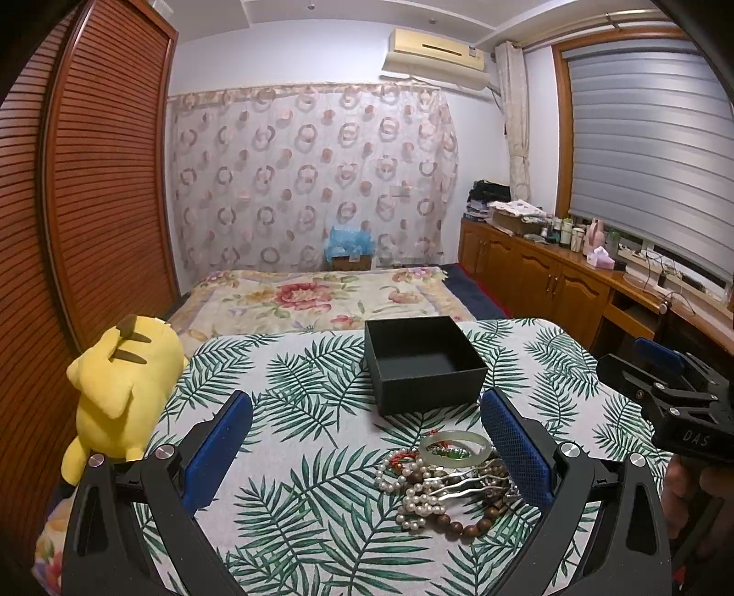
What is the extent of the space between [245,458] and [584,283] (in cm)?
155.0

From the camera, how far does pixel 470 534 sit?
0.170m

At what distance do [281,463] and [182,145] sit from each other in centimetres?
234.3

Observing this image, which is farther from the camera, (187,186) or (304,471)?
(187,186)

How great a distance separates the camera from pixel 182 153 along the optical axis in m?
1.571

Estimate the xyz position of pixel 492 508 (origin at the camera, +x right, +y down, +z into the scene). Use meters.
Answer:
(0.113, 0.175, 0.189)

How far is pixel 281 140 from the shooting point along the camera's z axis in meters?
1.743

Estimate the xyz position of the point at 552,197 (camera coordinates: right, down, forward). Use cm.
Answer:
(139.2, -86.2, 165.3)

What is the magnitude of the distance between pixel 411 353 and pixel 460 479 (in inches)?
8.38

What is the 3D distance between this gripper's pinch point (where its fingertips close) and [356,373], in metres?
0.252

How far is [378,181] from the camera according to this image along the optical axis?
2.032 meters

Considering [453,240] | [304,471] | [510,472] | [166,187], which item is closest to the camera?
[510,472]

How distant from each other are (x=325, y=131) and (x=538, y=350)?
2055 millimetres

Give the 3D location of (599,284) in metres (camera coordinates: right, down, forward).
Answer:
(1.138, -0.136, 1.026)

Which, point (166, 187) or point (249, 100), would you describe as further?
point (166, 187)

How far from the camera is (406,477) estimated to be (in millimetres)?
222

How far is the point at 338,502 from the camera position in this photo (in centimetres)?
21.1

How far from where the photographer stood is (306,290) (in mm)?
1327

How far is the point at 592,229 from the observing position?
46.97 inches

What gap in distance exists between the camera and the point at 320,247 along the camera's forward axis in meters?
2.175

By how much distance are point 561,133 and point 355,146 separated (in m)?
1.576

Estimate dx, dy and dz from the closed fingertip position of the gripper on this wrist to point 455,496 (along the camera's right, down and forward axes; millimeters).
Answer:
(83, 137, 82)

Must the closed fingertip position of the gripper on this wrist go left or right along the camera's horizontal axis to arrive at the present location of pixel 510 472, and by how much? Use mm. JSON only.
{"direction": "right", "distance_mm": 50}

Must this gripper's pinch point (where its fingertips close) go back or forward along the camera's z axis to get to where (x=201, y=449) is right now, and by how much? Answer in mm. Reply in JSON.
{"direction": "back", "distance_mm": 63}

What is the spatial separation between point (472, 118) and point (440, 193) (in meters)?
0.781

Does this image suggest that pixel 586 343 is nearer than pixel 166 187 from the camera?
Yes

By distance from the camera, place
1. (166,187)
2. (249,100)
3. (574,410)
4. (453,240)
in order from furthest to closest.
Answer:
(453,240), (166,187), (249,100), (574,410)
